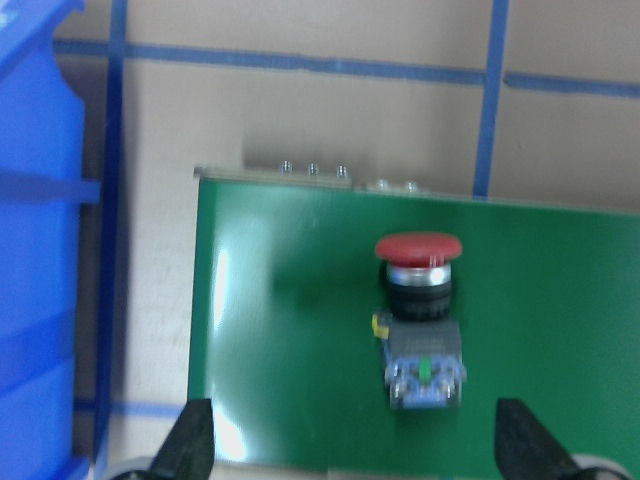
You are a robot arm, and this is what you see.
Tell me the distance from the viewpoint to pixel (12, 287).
Its depth is about 23.8 centimeters.

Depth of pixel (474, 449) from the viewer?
Close to 24.4 centimeters.

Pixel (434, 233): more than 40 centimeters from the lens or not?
no

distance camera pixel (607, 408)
It's roughly 24.1 centimeters from the lens.

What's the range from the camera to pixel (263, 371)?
Maybe 24.2 centimeters.

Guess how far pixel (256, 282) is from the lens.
That's 23.8 centimeters.

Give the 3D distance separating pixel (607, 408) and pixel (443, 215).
It comes to 13.4 centimeters.

